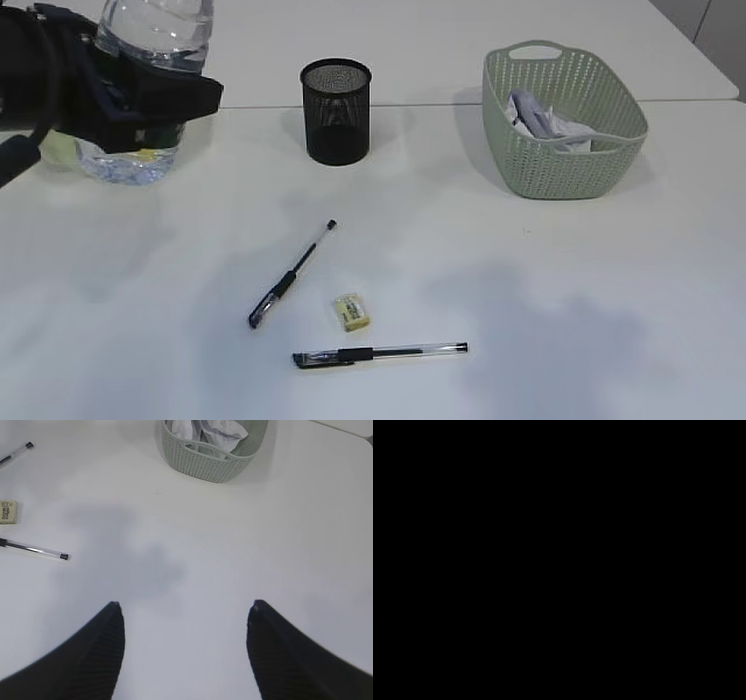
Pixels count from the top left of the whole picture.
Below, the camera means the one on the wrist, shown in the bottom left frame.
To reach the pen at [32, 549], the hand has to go left.
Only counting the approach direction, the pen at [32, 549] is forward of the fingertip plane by 268 mm.
